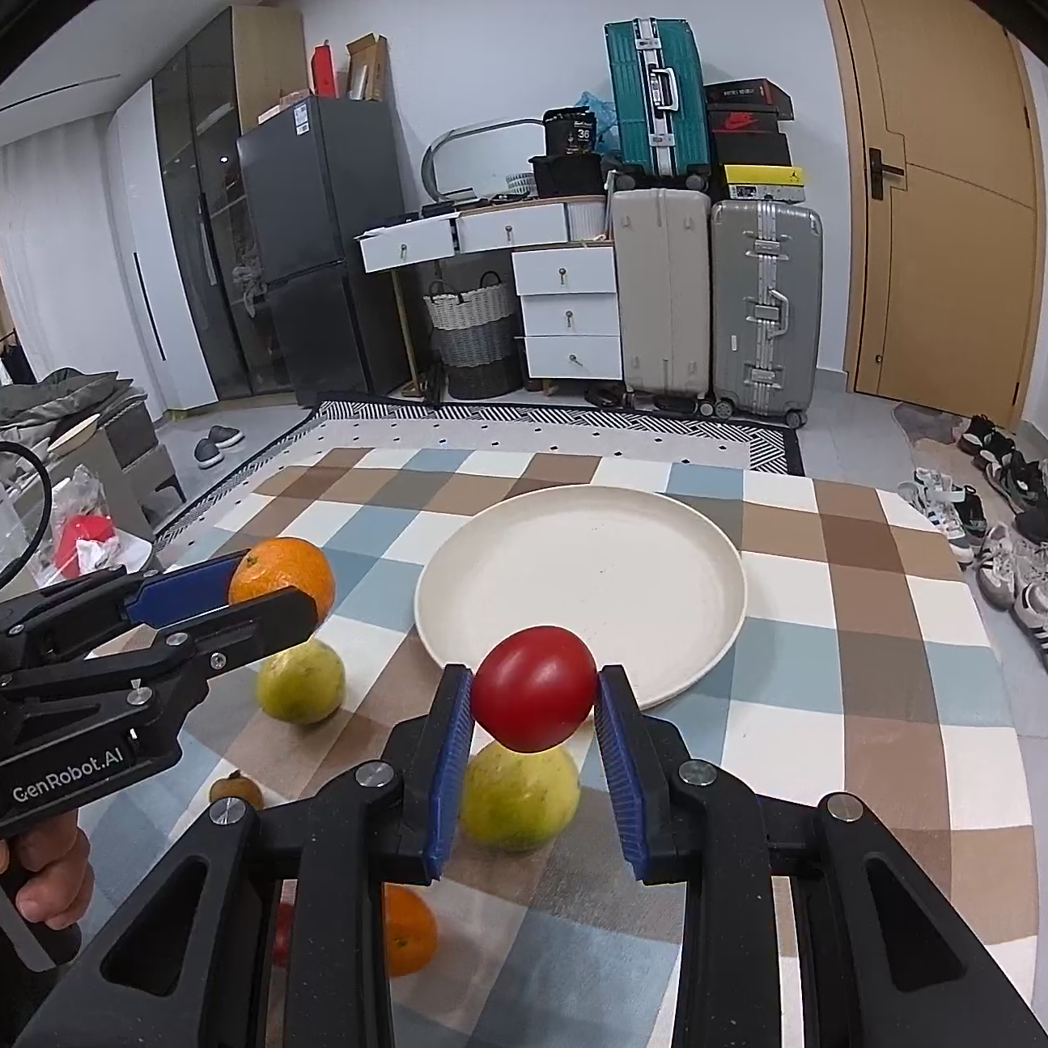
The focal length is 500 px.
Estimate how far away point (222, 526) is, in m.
0.455
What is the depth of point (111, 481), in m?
0.951
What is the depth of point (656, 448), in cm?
139.5
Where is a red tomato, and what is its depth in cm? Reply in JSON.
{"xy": [538, 685], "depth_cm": 10.8}
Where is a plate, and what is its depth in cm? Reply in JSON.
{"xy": [632, 571], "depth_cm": 32.1}
